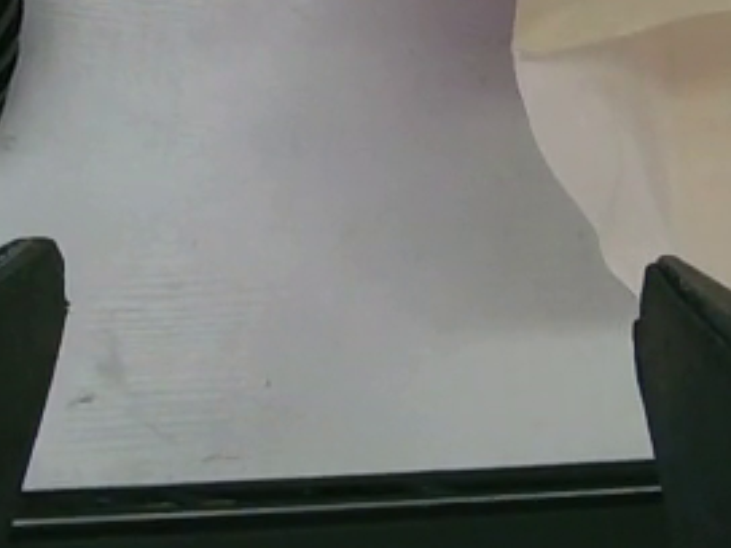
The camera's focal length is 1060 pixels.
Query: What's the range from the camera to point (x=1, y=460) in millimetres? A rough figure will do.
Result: 131 mm.
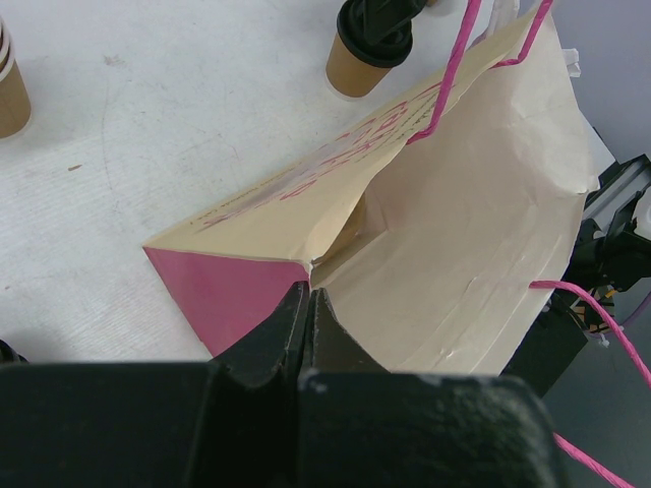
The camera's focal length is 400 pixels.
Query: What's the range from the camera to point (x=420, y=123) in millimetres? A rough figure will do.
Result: 191 mm.
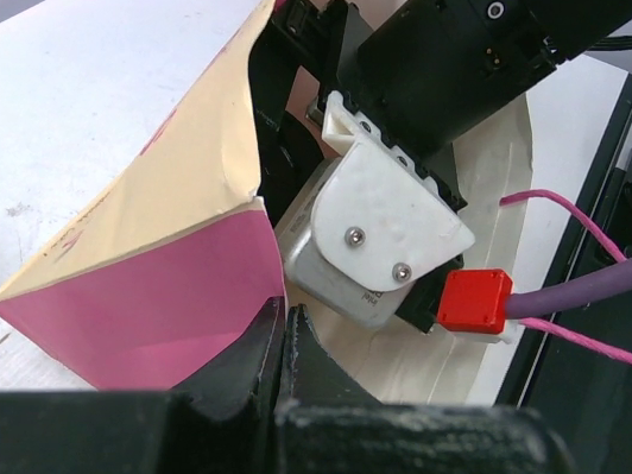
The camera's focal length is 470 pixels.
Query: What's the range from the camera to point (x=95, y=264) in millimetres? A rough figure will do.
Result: 163 mm.
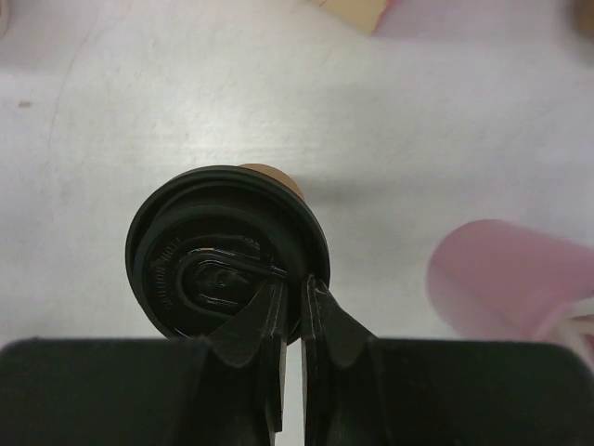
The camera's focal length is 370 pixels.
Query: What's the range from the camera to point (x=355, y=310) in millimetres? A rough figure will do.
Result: 332 mm.
